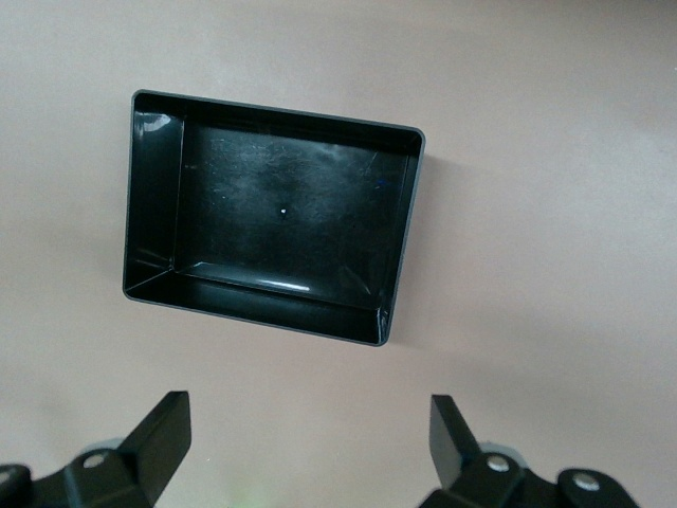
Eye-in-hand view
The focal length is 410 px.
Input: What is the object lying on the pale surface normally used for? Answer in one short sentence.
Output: It is used to hold or store small items.
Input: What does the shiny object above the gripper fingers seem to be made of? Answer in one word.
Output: Plastic
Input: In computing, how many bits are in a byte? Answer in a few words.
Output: Eight bits
Input: Estimate depth: the point at (586,404). A rough figure will do.
Output: 0.55 m.
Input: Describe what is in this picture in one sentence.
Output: An empty black rectangular box sits on a plain pale surface, with two black gripper fingers at the bottom edge of the view.
